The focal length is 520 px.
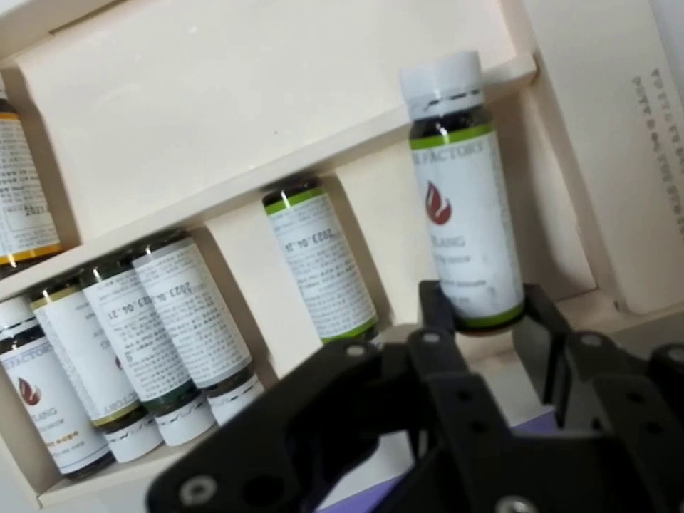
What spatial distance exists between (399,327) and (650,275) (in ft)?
0.311

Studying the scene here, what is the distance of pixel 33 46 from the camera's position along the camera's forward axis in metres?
0.219

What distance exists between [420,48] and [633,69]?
73 millimetres

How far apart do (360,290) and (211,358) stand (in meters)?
0.064

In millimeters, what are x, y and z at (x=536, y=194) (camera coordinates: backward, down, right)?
(-191, -23, 73)

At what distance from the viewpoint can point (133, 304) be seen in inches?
8.39

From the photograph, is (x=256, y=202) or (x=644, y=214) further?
(x=256, y=202)

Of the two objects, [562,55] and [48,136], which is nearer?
[562,55]

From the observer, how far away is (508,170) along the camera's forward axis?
19.2 cm

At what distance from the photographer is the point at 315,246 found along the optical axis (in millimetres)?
192

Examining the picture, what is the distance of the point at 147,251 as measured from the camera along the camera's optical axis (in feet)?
0.681

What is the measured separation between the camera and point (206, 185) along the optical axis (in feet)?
0.710

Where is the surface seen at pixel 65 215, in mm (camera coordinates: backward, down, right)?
(-231, -17, -115)

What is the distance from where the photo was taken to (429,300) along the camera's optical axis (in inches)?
5.97

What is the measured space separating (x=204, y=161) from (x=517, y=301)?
134mm

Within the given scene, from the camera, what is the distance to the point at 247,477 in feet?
0.278
